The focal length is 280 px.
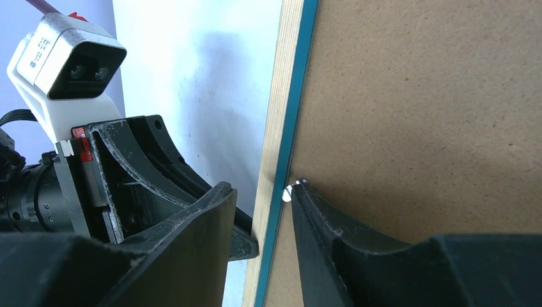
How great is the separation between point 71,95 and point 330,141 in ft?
0.539

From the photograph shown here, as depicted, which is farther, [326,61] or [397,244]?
[326,61]

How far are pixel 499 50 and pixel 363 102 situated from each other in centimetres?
4.9

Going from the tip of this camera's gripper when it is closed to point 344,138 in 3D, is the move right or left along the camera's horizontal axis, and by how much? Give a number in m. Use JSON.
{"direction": "right", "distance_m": 0.039}

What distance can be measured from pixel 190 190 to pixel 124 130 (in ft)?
0.188

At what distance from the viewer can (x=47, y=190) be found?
17.9 cm

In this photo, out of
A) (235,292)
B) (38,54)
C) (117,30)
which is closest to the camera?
(38,54)

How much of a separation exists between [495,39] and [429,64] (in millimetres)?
19

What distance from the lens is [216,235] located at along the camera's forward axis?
102 millimetres

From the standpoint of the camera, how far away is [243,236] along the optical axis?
184 mm

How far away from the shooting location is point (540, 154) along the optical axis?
0.260 ft

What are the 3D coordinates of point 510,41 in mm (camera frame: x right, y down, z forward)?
(71, -33, 80)

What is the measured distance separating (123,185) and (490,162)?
182 millimetres

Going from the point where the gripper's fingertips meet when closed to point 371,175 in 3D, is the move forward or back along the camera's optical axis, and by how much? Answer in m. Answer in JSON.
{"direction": "back", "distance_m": 0.026}

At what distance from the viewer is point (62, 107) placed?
173mm

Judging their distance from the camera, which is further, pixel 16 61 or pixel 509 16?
pixel 16 61

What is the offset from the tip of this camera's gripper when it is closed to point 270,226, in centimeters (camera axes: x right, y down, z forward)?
(0.4, 2.9, 3.0)

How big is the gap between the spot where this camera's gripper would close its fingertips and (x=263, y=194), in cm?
2.9

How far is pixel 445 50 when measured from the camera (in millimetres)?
94

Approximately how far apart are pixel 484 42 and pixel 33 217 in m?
0.253

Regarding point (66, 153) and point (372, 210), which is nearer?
point (372, 210)

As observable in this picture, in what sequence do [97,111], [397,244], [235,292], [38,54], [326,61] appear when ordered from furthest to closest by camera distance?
[235,292] → [97,111] → [38,54] → [326,61] → [397,244]

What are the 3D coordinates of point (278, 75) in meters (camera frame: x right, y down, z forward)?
(0.005, -0.041, 0.147)

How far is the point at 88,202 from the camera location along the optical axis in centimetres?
17.1

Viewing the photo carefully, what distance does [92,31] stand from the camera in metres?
0.167

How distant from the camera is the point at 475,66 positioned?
88mm

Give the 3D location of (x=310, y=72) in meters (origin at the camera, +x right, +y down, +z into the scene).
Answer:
(0.021, -0.041, 0.141)
